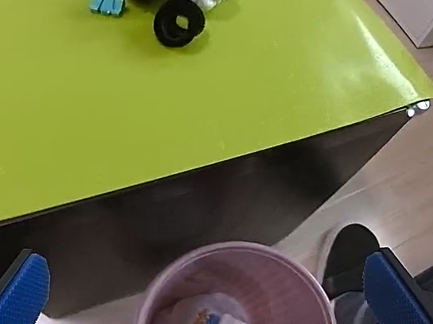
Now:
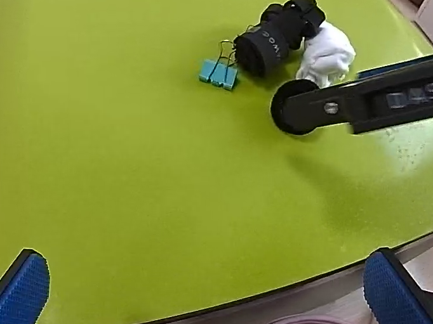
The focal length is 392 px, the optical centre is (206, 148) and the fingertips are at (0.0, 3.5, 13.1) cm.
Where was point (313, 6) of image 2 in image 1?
out of view
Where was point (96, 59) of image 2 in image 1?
[3, 6]
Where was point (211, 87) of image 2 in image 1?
[101, 16]
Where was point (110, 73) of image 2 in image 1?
[13, 15]
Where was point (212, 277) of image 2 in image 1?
[99, 168]
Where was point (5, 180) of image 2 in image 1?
out of view
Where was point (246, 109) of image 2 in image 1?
[134, 31]
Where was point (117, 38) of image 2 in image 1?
out of view
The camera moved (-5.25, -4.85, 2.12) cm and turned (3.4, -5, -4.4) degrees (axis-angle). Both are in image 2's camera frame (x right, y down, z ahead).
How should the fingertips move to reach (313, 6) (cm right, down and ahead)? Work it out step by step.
In image 1: out of view, so can't triangulate
Estimated depth ~ 28.1 cm
Right of the camera ~ 8.2 cm
Down from the camera ~ -11.0 cm
Offset = (right, down, depth) - fingertips = (8.2, -11.0, 28.1) - (0.0, 3.5, 13.1) = (8.2, -14.5, 15.0) cm
Between the fingers? no
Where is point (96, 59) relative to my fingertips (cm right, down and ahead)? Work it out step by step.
In image 1: (3, 6)
Lens distortion: too large to triangulate
Estimated depth ~ 28.0 cm
Right of the camera ~ -8.3 cm
Down from the camera ~ -6.7 cm
Offset = (right, down, depth) - fingertips = (-8.3, -6.7, 28.0) - (0.0, 3.5, 13.1) = (-8.3, -10.2, 14.9) cm
Between the fingers? no
